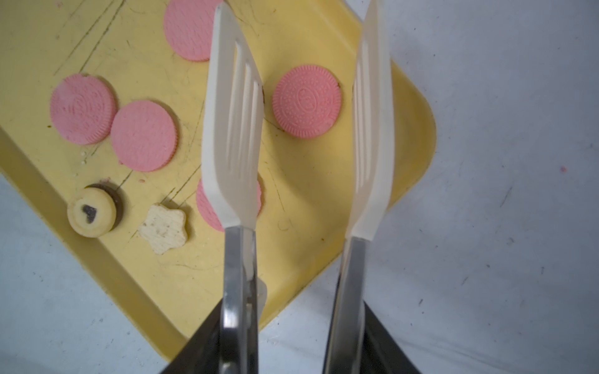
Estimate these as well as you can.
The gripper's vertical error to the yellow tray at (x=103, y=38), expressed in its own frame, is 109 millimeters up.
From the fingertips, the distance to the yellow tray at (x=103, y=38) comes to 194 millimeters.
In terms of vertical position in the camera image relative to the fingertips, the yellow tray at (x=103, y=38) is further up.
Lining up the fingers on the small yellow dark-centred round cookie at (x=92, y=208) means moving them 130 millimeters left and 16 millimeters up.
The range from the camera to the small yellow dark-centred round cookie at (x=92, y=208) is 135 millimeters.
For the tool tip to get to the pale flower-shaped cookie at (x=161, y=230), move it 85 millimeters left, 4 millimeters up and 46 millimeters forward.
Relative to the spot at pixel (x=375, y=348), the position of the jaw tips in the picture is higher.
